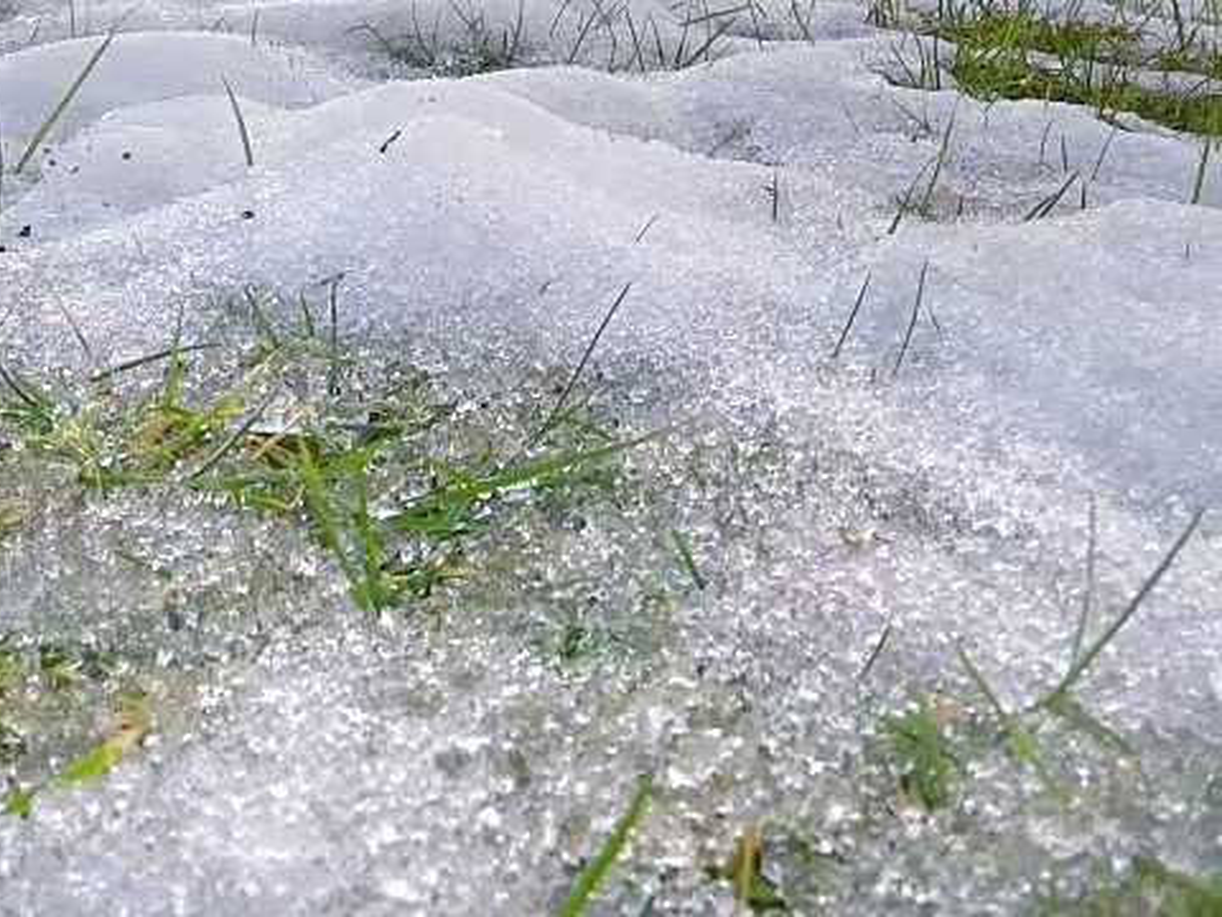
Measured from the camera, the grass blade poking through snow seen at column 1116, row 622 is 21.6 in away.
